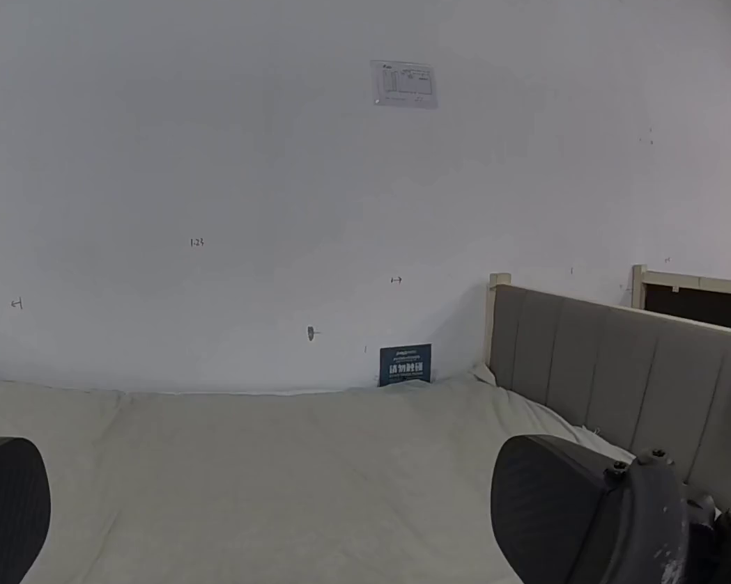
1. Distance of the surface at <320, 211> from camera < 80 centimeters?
No.
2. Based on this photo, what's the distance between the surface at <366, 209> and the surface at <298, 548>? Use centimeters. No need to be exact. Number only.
94
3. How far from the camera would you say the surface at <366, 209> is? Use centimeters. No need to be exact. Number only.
120
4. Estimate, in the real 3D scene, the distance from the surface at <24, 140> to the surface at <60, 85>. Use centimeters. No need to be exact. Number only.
23
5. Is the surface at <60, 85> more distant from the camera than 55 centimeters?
Yes.
